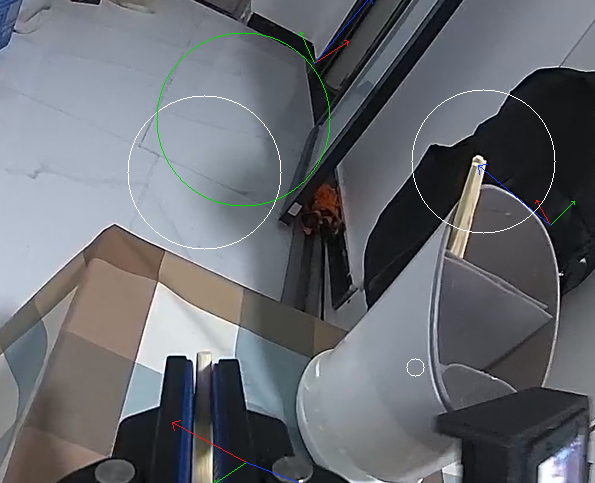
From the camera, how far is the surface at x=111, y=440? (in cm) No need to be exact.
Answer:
23 centimeters
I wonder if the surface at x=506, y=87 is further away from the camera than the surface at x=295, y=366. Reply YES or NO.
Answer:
YES
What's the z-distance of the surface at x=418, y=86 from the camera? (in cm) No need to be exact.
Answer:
122 centimeters
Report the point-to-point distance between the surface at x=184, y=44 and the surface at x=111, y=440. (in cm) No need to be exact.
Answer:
174 centimeters
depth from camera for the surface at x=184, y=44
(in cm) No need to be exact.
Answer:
172 centimeters
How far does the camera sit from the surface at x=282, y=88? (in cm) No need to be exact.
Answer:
191 centimeters
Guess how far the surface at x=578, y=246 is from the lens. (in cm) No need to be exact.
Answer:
49 centimeters
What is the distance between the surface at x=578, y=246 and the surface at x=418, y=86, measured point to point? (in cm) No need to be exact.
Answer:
84 centimeters
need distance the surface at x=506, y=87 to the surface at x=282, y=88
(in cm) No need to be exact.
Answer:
116 centimeters
